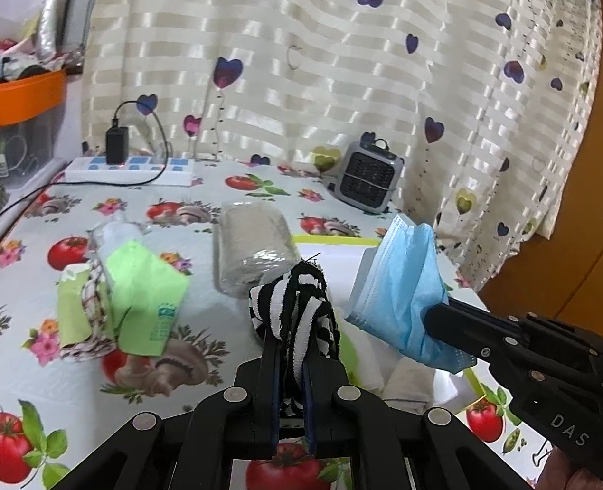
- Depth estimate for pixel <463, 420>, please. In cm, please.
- Approx. 24.9 cm
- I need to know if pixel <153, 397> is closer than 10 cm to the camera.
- No
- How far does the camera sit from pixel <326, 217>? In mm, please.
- Approx. 533 mm
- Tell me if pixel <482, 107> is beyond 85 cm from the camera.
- No
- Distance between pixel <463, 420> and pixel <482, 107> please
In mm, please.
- Approx. 635 mm
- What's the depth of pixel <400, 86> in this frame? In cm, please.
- Approx. 59.3 cm
